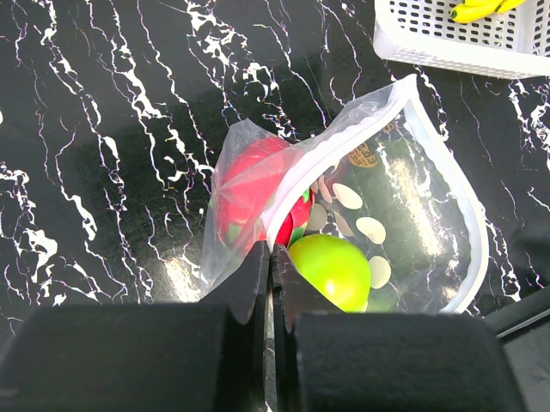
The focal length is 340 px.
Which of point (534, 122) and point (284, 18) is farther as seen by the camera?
point (534, 122)

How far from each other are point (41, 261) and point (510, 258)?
554mm

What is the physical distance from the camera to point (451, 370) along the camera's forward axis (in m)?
0.03

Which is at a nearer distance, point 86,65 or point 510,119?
point 86,65

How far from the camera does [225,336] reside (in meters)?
0.04

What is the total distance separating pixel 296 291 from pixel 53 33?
16.80 inches

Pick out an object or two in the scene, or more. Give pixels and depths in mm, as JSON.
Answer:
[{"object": "fruits", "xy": [335, 270], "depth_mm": 272}]

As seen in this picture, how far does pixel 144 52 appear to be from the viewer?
1.226 feet

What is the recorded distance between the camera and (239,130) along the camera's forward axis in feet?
1.25

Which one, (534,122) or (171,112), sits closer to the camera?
(171,112)

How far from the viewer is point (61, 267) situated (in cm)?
36.2

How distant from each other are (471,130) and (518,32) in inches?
5.49

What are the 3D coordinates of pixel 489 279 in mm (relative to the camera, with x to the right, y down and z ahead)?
(267, 88, 415)

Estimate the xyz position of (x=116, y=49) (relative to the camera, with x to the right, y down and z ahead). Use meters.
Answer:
(-0.179, -0.179, 0.371)

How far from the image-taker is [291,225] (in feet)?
0.95

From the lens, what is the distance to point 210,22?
1.253 feet

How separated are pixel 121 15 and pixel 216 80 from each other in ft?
0.42

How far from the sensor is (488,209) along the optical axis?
41.5 cm
